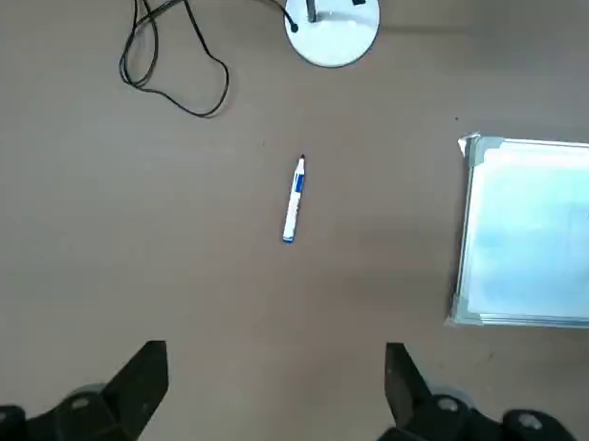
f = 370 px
Tell me the distance between the camera and point (276, 269). [millimetres]
It's about 585 millimeters away.
Please estimate how far point (463, 317) lies from point (276, 269). [millimetres]
The distance is about 306 millimeters.
What's the depth of point (463, 317) in this frame? [millimetres]
582 millimeters.
What's the z-distance of point (119, 312) from the camera? [millimetres]
I'd estimate 589 millimeters.
what depth is point (149, 37) at
[millimetres]
Close to 553 millimeters.
Tell me how far into the scene point (224, 156) sits, measured from the camera. [millimetres]
Approximately 570 millimeters.
